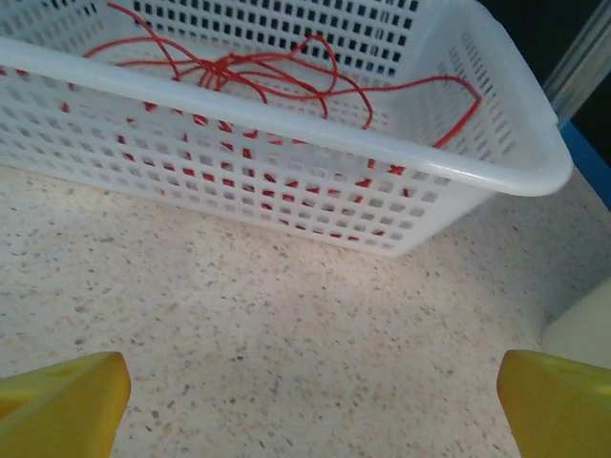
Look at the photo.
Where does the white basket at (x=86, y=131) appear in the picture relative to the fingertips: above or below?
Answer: Above.
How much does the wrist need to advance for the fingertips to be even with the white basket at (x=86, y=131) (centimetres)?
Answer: 11.1 centimetres.
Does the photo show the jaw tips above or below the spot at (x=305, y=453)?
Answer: Above.
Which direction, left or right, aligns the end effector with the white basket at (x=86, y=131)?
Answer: Left.
